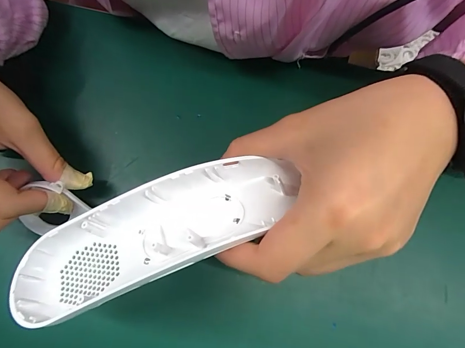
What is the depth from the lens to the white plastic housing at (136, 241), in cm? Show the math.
Edges: (13, 277), (298, 193)
Actual span across the view ≈ 16.6 cm
Apparent span = √((298 − 13)² + (277 − 193)²) = 297 px
Focal length ≈ 300 px
Depth = focal length × actual span / apparent span = 300 × 16.6 / 297 = 16.8 cm
